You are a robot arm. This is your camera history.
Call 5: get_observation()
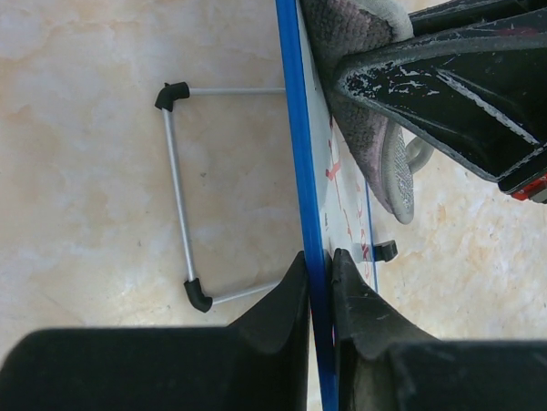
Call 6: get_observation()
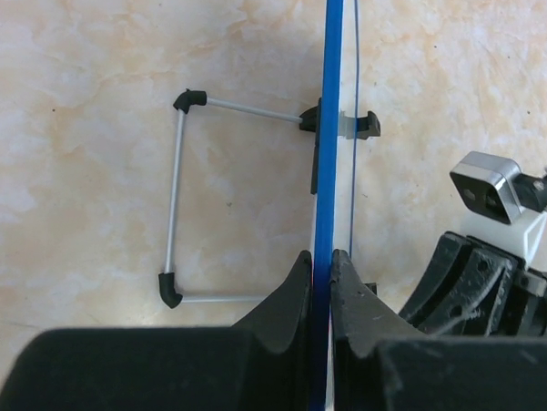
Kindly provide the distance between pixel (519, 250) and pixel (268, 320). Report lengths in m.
roughly 0.225m

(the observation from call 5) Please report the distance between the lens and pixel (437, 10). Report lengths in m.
roughly 0.128m

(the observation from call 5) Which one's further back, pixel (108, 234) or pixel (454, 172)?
pixel (454, 172)

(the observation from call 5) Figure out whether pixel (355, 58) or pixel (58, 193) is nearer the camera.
pixel (355, 58)

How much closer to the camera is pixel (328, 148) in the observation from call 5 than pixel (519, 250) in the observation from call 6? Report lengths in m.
0.088m

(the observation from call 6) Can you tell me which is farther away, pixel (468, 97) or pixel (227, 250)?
pixel (468, 97)

